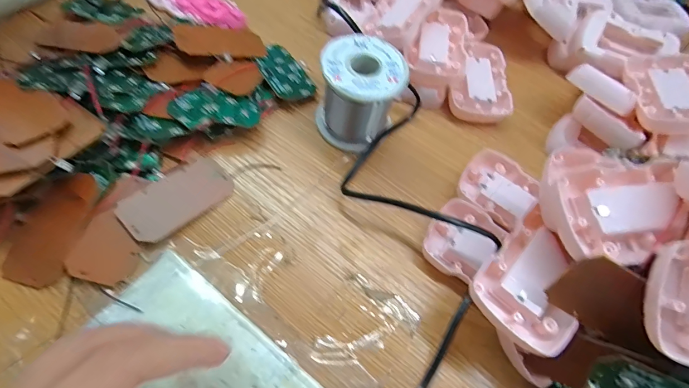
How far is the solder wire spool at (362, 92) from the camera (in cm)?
29.1
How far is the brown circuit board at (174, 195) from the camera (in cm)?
26.3
